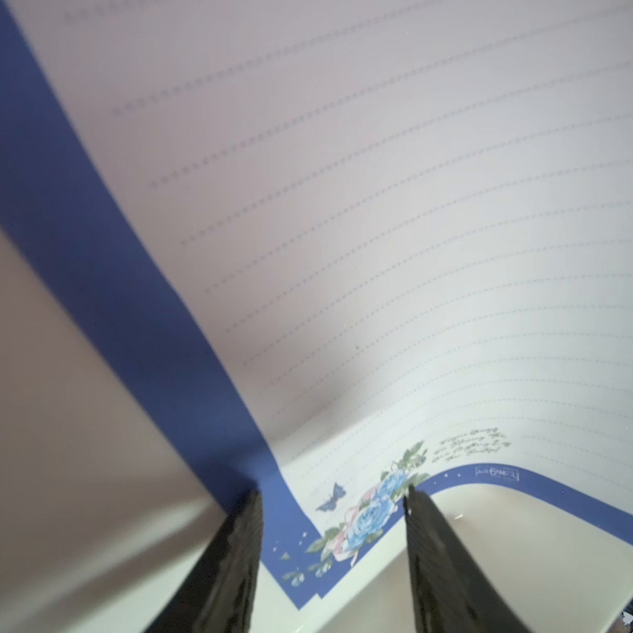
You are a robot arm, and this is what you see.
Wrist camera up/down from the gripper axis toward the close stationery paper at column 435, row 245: Up
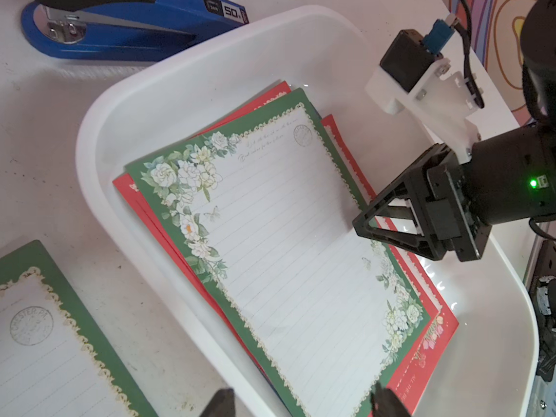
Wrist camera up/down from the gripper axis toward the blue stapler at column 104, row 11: Up
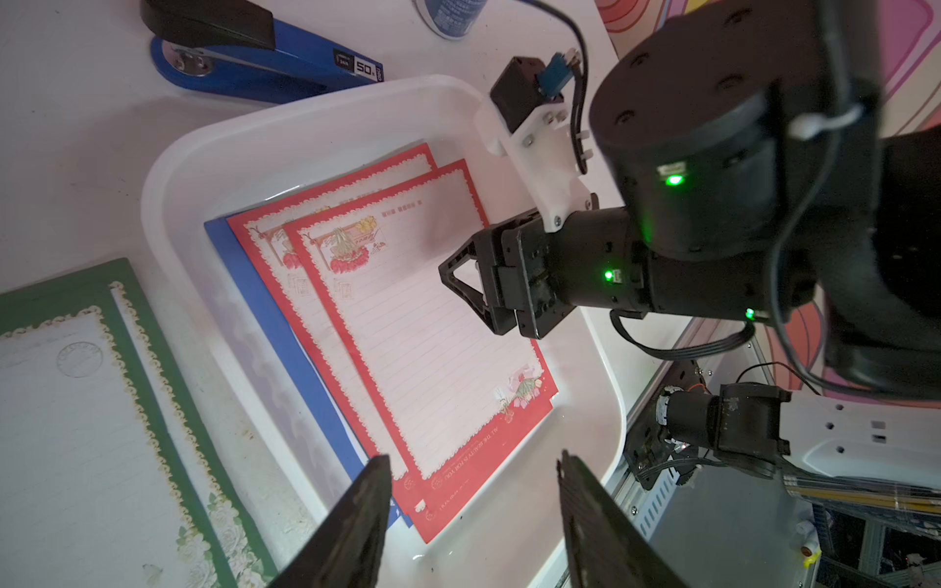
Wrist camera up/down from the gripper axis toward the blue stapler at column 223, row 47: Up
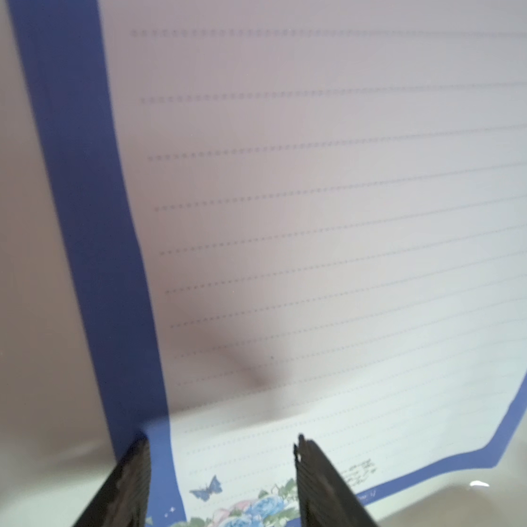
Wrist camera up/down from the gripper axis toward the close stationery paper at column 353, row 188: Up
